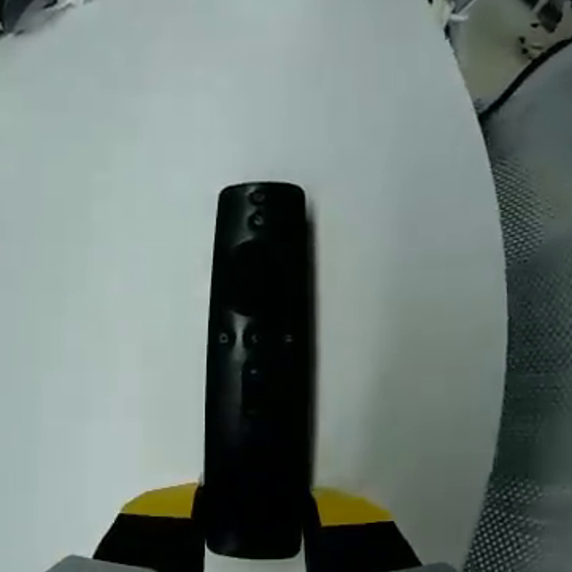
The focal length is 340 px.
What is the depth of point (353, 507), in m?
0.09
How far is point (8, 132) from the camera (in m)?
0.17
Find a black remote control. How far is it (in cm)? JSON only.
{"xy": [258, 467], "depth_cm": 10.0}
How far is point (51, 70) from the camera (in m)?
0.19
